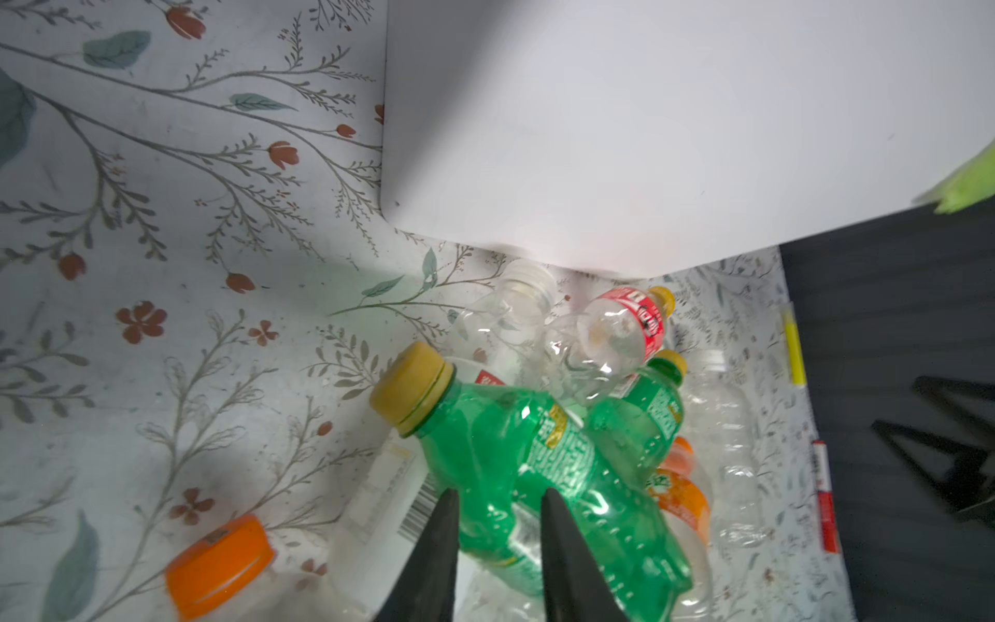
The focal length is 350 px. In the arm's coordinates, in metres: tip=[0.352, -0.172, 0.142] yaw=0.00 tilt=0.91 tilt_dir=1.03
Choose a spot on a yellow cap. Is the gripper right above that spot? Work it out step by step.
Yellow cap: at (409, 390)
Going straight down, the gripper lands at: (404, 480)
Error right in the image ≈ -0.013 m
Error up in the image ≈ 0.033 m
Image right, in the arm's axes = (cos(yaw), sin(yaw)) = (cos(0.00), sin(0.00)) = (1.000, 0.000)
Image up, in the arm's axes = (-sin(yaw), cos(yaw)) = (0.000, 1.000)
Move = error right × image right + error up × image up = -0.013 × (1.000, 0.000) + 0.033 × (0.000, 1.000) = (-0.013, 0.033) m
New position = tip + move = (0.352, -0.172) + (-0.013, 0.033) = (0.339, -0.139) m
Length of the move = √((-0.013)² + 0.033²) = 0.035 m
Lined up (within 0.02 m)? 0.035 ≥ 0.02, so no
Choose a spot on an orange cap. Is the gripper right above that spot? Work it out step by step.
Orange cap: at (229, 555)
Going straight down, the gripper lands at: (404, 480)
Error right in the image ≈ -0.058 m
Error up in the image ≈ -0.021 m
Image right, in the arm's axes = (cos(yaw), sin(yaw)) = (cos(0.00), sin(0.00)) = (1.000, 0.000)
Image up, in the arm's axes = (-sin(yaw), cos(yaw)) = (0.000, 1.000)
Move = error right × image right + error up × image up = -0.058 × (1.000, 0.000) + (-0.021) × (0.000, 1.000) = (-0.058, -0.021) m
New position = tip + move = (0.352, -0.172) + (-0.058, -0.021) = (0.294, -0.193) m
Length of the move = √((-0.058)² + (-0.021)²) = 0.062 m
Lined up (within 0.02 m)? 0.062 ≥ 0.02, so no
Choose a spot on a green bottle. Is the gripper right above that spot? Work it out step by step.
Green bottle: at (506, 448)
Going straight down, the gripper lands at: (404, 480)
Error right in the image ≈ 0.019 m
Error up in the image ≈ 0.014 m
Image right, in the arm's axes = (cos(yaw), sin(yaw)) = (cos(0.00), sin(0.00)) = (1.000, 0.000)
Image up, in the arm's axes = (-sin(yaw), cos(yaw)) = (0.000, 1.000)
Move = error right × image right + error up × image up = 0.019 × (1.000, 0.000) + 0.014 × (0.000, 1.000) = (0.019, 0.014) m
New position = tip + move = (0.352, -0.172) + (0.019, 0.014) = (0.371, -0.158) m
Length of the move = √(0.019² + 0.014²) = 0.024 m
Lined up (within 0.02 m)? 0.024 ≥ 0.02, so no
